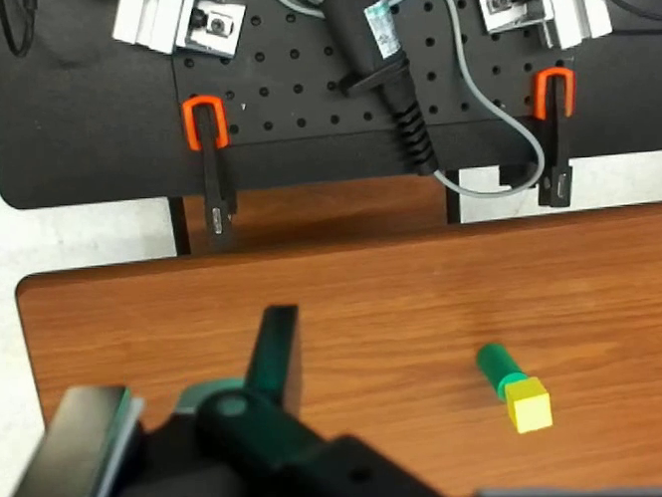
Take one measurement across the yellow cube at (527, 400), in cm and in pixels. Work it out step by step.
Physical size ≈ 4.1 cm
Opposite edges: (523, 380), (534, 429)
Size in pixels = √((534 − 523)² + (429 − 380)²) = 50 px
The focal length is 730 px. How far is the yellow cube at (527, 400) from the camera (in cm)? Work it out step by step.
Depth = focal length × physical size ÷ size in pixels = 730 × 4.1 ÷ 50 = 59.9 cm
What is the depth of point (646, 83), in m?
0.613
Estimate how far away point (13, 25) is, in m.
0.527
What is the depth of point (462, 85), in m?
0.589
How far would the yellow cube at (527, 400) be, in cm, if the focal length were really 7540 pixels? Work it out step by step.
Depth = focal length × physical size ÷ size in pixels = 7540 × 4.1 ÷ 50 = 618.3 cm
